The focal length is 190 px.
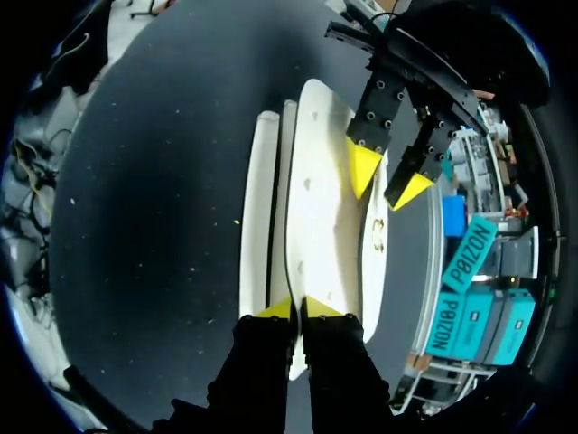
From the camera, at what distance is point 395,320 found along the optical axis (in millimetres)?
313

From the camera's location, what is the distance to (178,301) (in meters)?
0.103

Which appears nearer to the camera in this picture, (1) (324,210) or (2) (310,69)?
(1) (324,210)

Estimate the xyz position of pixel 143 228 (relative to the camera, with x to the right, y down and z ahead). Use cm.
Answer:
(-9.8, 0.2, 9.2)

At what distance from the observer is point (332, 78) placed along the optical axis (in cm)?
21.6

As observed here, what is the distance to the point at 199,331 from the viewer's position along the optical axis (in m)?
0.109

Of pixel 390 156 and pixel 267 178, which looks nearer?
pixel 267 178

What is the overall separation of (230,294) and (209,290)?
0.64 inches

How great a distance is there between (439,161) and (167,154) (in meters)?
0.192

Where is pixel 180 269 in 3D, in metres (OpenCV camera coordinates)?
(-0.078, 0.030, 0.106)

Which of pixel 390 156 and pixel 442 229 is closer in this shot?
pixel 390 156

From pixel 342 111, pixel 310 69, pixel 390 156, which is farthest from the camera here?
pixel 390 156

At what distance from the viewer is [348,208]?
0.136 metres

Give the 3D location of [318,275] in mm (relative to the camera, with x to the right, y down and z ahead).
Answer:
(12, 32, 118)

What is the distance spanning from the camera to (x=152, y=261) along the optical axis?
95 mm

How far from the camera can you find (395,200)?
134mm

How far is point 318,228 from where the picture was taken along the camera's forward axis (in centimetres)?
11.7

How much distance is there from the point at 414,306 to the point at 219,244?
492 millimetres

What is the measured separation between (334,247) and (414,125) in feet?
1.959

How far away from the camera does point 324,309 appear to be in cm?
9.3

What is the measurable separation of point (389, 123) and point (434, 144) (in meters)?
0.040

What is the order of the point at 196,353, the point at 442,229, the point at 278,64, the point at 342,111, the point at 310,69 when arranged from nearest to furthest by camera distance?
1. the point at 196,353
2. the point at 342,111
3. the point at 278,64
4. the point at 310,69
5. the point at 442,229

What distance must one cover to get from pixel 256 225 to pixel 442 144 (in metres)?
0.150
